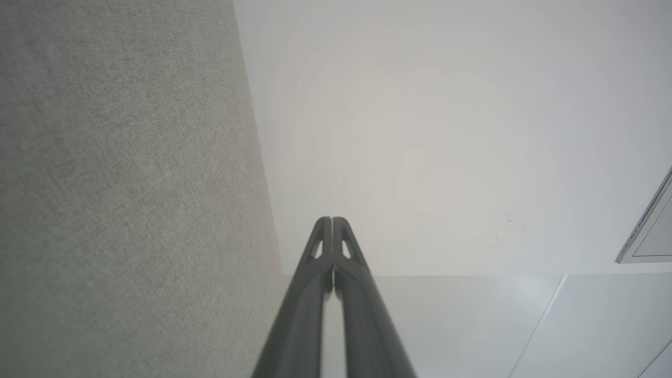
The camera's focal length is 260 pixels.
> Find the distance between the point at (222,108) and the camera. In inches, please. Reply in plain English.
The camera is 11.0 inches from the point at (222,108).
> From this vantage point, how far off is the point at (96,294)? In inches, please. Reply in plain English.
Roughly 5.3 inches.
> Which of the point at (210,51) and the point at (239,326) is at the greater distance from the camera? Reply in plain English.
The point at (239,326) is the more distant one.
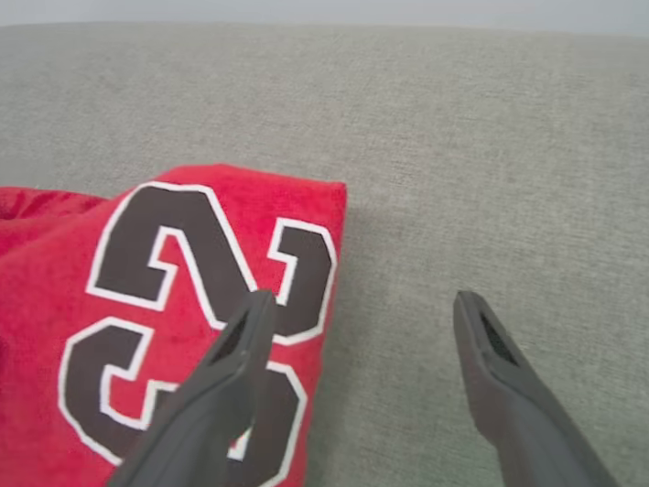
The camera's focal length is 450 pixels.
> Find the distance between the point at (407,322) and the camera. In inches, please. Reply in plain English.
The camera is 7.5 inches from the point at (407,322).
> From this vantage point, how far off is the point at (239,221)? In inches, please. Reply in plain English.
Roughly 6.2 inches.
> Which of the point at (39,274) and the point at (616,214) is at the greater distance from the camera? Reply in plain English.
The point at (616,214) is the more distant one.
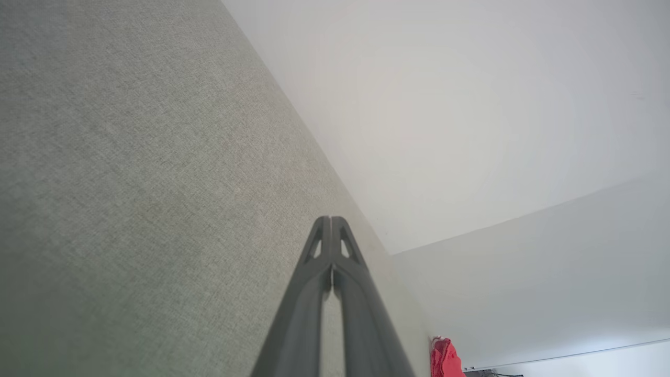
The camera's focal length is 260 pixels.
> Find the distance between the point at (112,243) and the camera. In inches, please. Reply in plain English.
The camera is 5.2 inches from the point at (112,243).
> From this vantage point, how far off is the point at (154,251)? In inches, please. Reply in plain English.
Roughly 5.8 inches.
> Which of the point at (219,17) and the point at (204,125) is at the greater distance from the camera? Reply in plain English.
The point at (219,17) is the more distant one.
